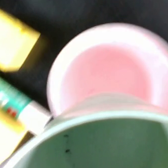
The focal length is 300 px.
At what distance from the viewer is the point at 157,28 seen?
0.856 ft

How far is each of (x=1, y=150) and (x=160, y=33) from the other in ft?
0.53

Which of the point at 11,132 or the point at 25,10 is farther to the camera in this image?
the point at 25,10

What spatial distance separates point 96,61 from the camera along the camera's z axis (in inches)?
10.05

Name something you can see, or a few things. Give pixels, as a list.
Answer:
- green cup (93, 161)

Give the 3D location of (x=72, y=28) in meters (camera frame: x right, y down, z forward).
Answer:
(-0.010, -0.049, 0.267)

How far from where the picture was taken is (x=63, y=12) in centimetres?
26.7

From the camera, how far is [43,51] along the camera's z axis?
0.886 feet

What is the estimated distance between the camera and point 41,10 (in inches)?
10.55

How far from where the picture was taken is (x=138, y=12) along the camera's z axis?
0.26 metres

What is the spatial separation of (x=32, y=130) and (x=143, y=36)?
0.12 m

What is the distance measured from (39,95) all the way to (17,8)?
3.12 inches

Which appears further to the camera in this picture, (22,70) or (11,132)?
(22,70)

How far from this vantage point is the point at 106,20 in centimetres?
26.4

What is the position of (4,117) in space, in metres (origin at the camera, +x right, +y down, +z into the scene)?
(-0.064, 0.027, 0.242)

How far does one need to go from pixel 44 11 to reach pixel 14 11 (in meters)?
0.03

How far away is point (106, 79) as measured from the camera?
0.26 meters
